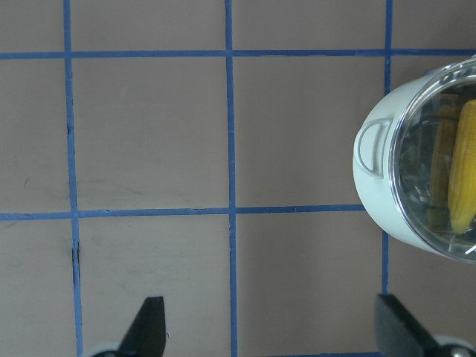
[request] Should the end effector go left or right so it's aligned with the corn at (462, 186)? Tell me briefly.
[reply] Right, as far as I can tell.
[request] Give the lateral move that would center the gripper on the lid. Tell me briefly.
[reply] 268 mm to the right, approximately.
[request] In tool terms, how much left/right and up/down until the tool tip points at the pot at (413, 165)? Tell me briefly.
[reply] About 241 mm to the right and 42 mm up.
[request] If the hand keeps moving straight where it points, how far until the fingertips are level with the corn at (462, 186)? Tell me briefly.
[reply] Around 298 mm forward.
[request] Looking at this wrist-camera photo, should the end effector go up or down to be pointed right at the corn at (462, 186)? Answer in a sentence.
[reply] It has to go up to point at the corn at (462, 186).
[request] Find the gripper-frame vertical offset from the pointing axis to the lid. Tell me briefly.
[reply] Roughly 39 mm up.
